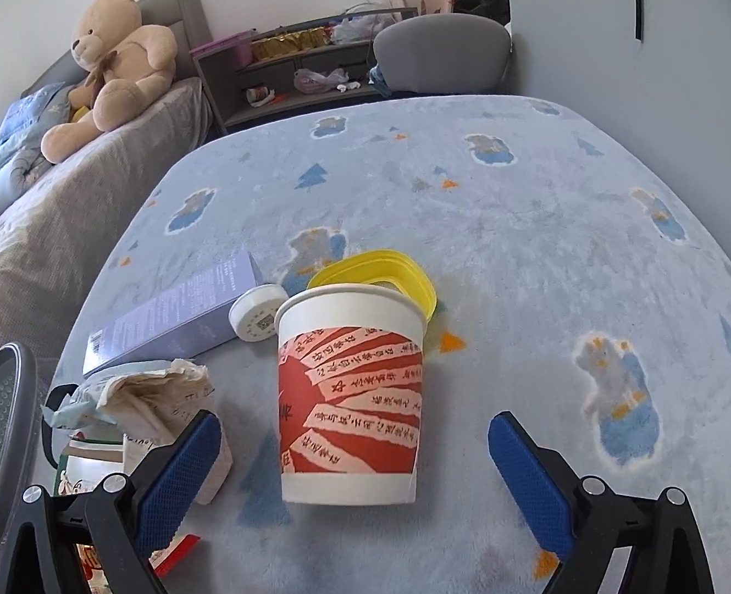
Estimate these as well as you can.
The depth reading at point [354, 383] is 114 mm.
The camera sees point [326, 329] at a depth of 125 mm.
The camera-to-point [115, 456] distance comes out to 134 mm.
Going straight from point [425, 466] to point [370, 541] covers 45 mm.
